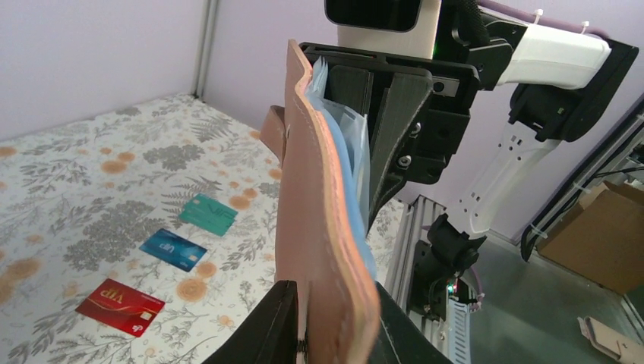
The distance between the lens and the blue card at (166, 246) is 50.6 cm.
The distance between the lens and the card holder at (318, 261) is 8.2 cm.
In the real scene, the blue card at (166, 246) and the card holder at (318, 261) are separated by 49.4 cm, point to point.
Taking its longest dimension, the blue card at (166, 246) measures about 8.4 cm.
